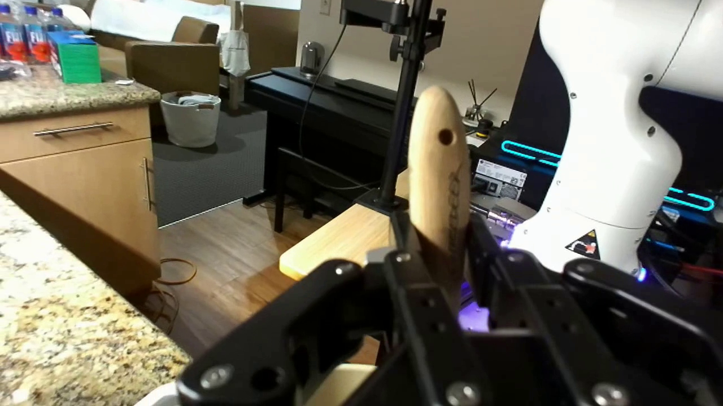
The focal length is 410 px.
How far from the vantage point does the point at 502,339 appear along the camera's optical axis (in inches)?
3.73

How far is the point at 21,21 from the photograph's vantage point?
1.283 meters

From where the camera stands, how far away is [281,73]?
2.237 meters

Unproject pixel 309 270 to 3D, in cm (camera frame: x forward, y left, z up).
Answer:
(57.1, 7.6, -9.3)

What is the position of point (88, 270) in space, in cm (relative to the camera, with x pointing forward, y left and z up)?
(54.8, 36.5, -8.8)

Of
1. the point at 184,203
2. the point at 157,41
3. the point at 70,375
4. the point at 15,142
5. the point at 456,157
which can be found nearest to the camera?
the point at 456,157

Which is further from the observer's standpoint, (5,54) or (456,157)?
(5,54)

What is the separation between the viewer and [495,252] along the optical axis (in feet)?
0.436

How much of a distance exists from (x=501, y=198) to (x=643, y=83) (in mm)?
462

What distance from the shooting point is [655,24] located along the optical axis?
36.8 centimetres

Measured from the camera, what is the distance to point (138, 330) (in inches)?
18.65

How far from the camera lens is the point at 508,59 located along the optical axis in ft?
5.508

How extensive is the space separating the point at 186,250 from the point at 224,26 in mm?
2405

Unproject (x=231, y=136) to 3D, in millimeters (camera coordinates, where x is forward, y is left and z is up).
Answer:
(3327, 1062, 544)

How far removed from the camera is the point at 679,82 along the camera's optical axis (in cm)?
39.1

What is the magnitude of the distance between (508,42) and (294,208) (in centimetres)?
145.6

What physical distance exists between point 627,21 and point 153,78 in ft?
10.114

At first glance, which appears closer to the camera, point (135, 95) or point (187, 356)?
point (187, 356)

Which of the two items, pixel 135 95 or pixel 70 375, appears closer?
pixel 70 375

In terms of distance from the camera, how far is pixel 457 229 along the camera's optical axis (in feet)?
0.499

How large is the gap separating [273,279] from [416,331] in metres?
1.887

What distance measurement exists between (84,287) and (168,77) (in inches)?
111.52

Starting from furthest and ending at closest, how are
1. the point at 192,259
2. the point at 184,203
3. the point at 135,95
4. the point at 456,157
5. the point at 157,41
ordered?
the point at 157,41
the point at 184,203
the point at 192,259
the point at 135,95
the point at 456,157
